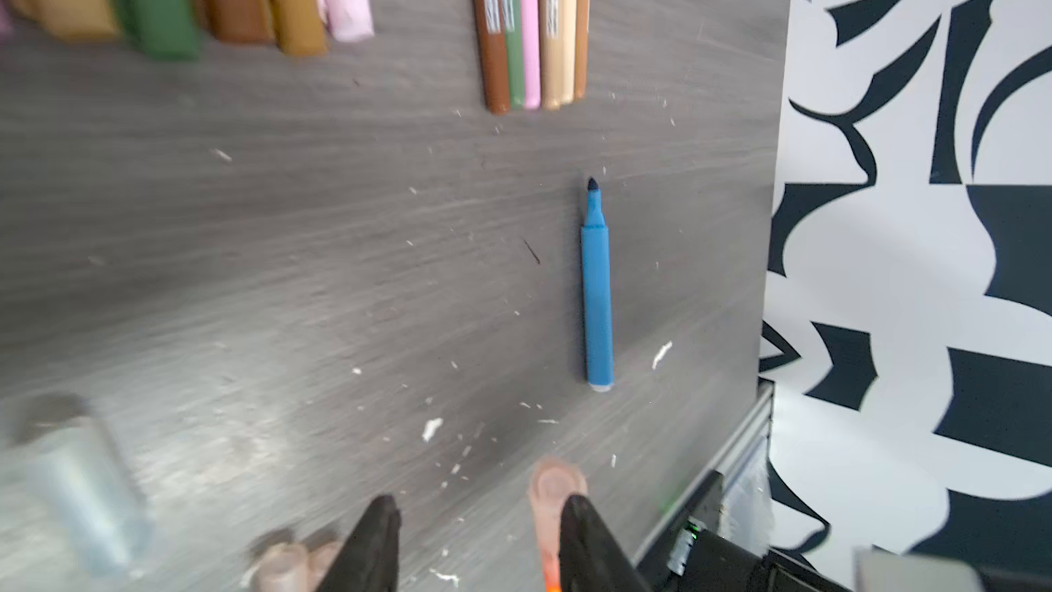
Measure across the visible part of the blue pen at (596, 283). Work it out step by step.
Actual span ≈ 12.1 cm
Opposite edges: (592, 177), (600, 389)
Span in pixels = √((600 − 592)² + (389 − 177)²) = 212 px
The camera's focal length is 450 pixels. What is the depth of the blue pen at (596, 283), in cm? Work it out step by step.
Distance from the camera = focal length × actual span / span in pixels = 450 × 12.1 / 212 = 25.7 cm
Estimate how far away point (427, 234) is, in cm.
18.9
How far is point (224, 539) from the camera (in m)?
0.147
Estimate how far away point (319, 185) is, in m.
0.155
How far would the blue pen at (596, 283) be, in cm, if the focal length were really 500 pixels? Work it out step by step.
Distance from the camera = focal length × actual span / span in pixels = 500 × 12.1 / 212 = 28.5 cm
